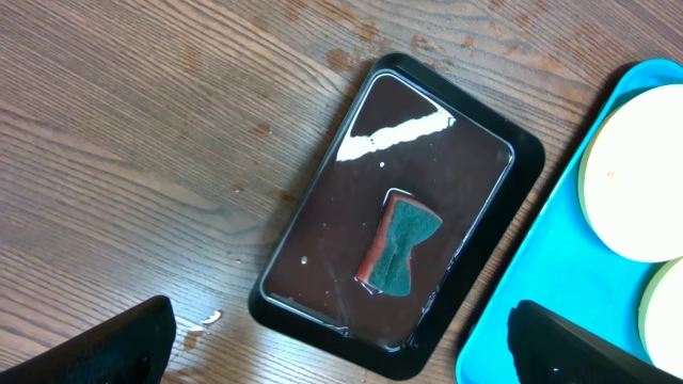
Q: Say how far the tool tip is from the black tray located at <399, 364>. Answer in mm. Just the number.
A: 309
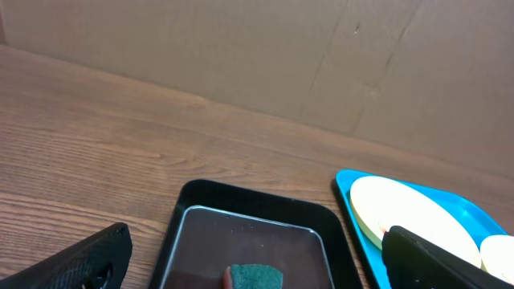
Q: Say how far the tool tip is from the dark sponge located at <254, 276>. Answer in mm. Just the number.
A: 160
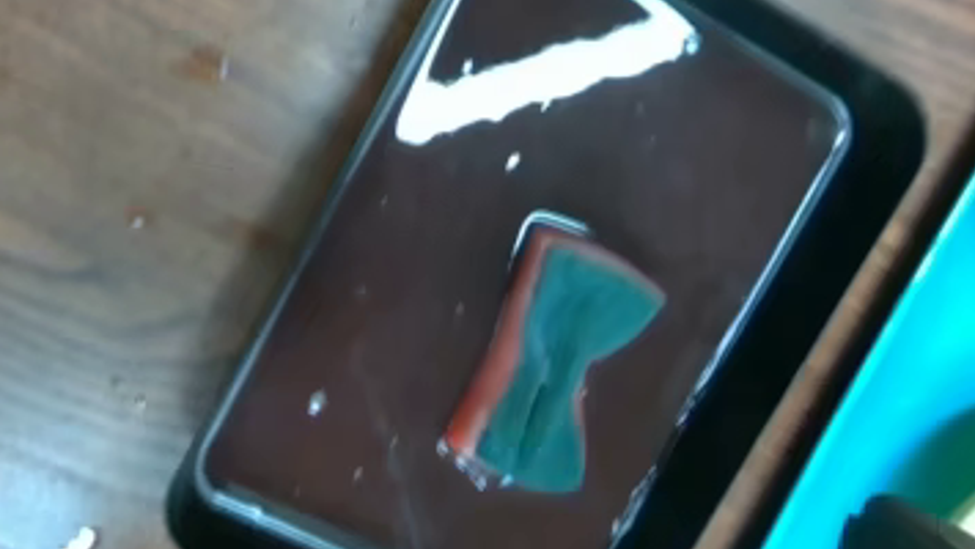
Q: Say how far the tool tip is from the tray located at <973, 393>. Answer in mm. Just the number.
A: 383
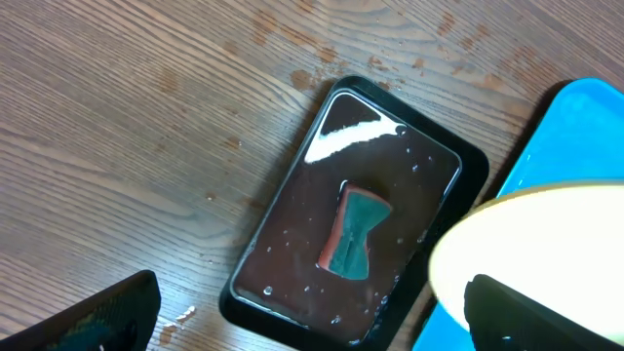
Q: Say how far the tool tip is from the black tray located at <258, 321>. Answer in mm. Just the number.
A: 279
